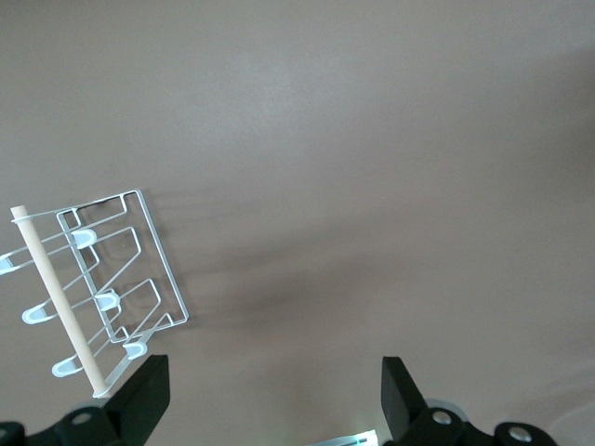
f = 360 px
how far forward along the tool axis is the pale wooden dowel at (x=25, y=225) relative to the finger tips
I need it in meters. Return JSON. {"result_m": 0.223}
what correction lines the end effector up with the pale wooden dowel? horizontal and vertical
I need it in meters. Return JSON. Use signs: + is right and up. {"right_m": -0.285, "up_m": 0.045}
